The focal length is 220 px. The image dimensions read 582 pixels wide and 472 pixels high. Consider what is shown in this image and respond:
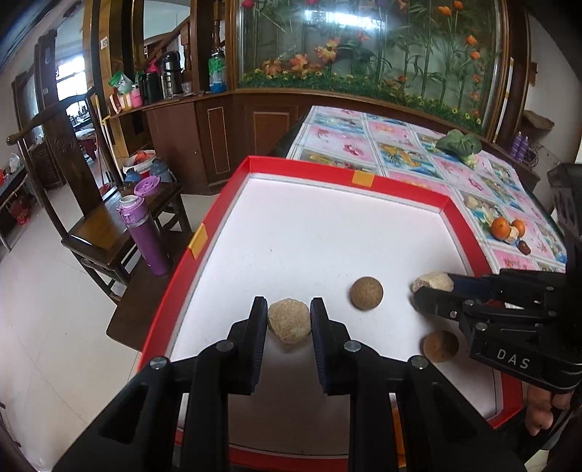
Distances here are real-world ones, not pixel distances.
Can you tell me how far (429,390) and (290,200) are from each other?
0.206 metres

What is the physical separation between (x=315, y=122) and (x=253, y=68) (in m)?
1.047

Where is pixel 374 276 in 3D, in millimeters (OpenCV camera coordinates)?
(68, 24, 168)

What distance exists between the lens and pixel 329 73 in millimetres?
1031

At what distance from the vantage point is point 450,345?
110 mm

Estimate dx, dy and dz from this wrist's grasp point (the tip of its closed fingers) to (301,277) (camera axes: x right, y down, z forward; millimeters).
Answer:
(10, -11, 31)

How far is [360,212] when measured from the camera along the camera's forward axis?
22.5 centimetres

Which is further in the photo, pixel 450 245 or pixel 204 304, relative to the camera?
pixel 450 245

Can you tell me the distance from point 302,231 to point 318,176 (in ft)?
0.276

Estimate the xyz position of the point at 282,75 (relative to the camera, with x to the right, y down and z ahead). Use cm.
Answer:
(-3.5, -101.2, 105.5)

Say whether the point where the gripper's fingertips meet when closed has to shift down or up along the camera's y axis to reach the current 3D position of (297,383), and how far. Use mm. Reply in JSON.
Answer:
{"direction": "down", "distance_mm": 44}

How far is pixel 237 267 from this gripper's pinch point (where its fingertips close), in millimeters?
54

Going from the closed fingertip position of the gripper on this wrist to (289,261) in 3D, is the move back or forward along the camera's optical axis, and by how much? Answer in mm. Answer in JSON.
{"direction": "forward", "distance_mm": 41}

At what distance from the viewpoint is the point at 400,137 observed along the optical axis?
0.474m

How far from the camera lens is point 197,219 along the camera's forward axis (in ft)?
4.436

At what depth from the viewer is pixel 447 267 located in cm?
18.2

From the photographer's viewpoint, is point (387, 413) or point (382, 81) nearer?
point (387, 413)

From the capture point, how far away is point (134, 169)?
1265 mm

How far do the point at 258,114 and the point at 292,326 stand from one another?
1.406 metres

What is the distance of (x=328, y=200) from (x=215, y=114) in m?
1.305

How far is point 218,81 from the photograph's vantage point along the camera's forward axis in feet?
3.401

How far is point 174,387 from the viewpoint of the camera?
0.059m

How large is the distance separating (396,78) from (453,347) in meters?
1.481

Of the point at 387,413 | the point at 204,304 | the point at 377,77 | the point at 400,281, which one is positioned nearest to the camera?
the point at 387,413

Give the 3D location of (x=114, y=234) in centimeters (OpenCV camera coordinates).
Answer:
(-57.1, -3.7, 57.4)

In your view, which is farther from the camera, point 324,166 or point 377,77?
point 377,77

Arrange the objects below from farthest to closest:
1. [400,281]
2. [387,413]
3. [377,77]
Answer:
1. [377,77]
2. [400,281]
3. [387,413]
